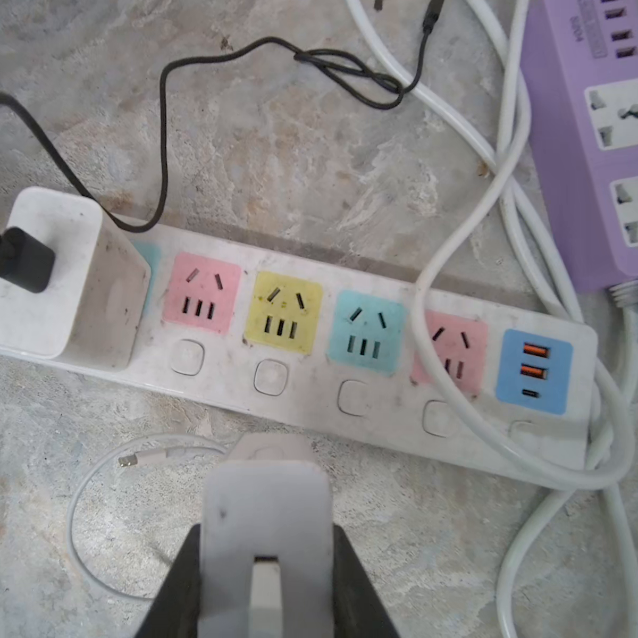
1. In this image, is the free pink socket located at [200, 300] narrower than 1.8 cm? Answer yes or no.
No.
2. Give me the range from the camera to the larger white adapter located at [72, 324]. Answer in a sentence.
That's 11.9 cm.
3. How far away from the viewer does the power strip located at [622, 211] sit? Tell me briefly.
Depth: 18.4 cm.
